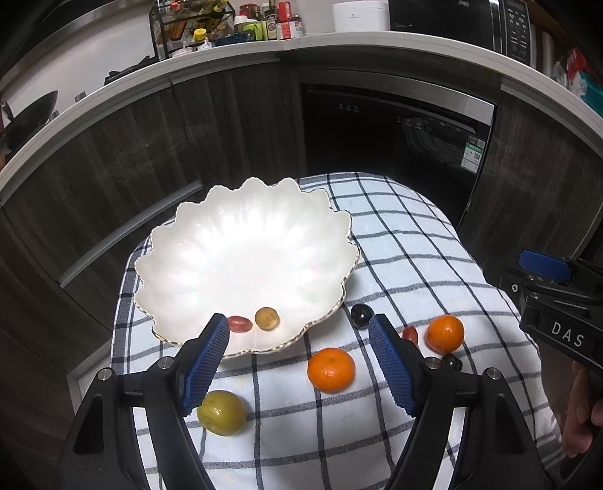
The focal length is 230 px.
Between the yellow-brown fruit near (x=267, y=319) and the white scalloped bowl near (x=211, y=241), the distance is 17.8 cm.
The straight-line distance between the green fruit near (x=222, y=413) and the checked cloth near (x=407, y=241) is 32.9 cm.
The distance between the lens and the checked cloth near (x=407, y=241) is 32.8 cm.
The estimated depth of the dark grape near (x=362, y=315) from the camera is 24.1 cm.
